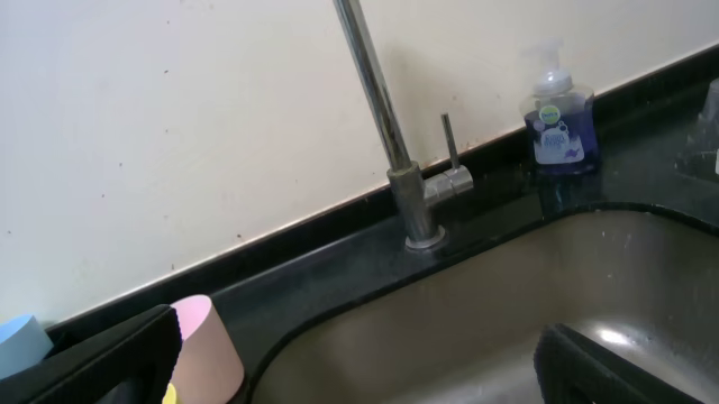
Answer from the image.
[request] Should the end effector go left or right so it's aligned with the pink cup at (x=208, y=343)?
[reply] left
[request] tcp to the pink cup at (x=208, y=343) along the approach axis, how far
Give it in inches.
[reply] approximately 3.8 inches
[request] Left or right: which way must the jaws travel to line up with the blue soap bottle at (x=558, y=118)?
[reply] right
[request] How far across, left or right, is the tall faucet at (x=387, y=124) from the jaws? Give it in inches.
[reply] 0.3 inches to the right
[request] What distance separates the blue soap bottle at (x=558, y=118) from the camera? Give it in inches.
[reply] approximately 14.6 inches
[request] Let me know the depth of the tall faucet at (x=387, y=124). Give it in inches.
[reply] approximately 13.3 inches
